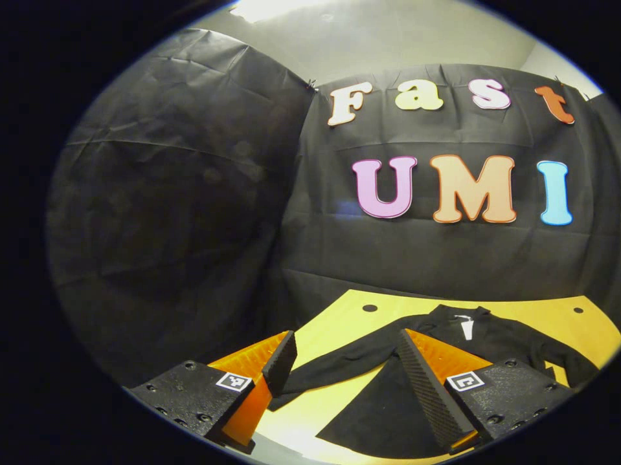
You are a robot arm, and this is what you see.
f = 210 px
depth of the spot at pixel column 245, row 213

31.6 in

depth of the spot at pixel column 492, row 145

18.8 in

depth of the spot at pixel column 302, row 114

39.8 in

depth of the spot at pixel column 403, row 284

29.5 in

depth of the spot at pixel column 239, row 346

28.2 in

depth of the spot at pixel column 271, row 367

3.4 in

